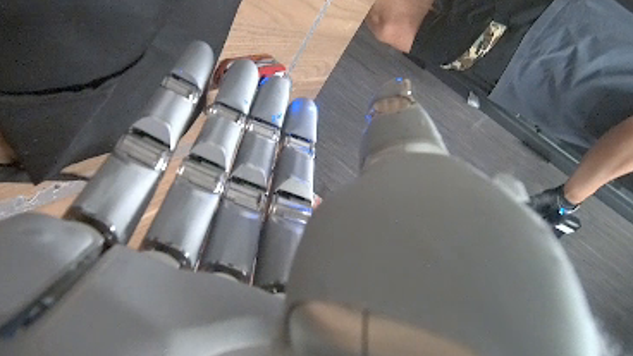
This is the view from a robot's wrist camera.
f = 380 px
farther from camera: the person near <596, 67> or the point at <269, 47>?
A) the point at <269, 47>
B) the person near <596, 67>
B
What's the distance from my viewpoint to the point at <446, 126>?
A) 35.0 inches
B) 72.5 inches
B
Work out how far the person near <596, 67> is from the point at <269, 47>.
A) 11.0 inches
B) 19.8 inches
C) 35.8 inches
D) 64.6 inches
C
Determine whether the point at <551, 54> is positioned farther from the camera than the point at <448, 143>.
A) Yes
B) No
B
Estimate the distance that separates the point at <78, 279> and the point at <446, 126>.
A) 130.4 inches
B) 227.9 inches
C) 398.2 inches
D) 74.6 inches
D
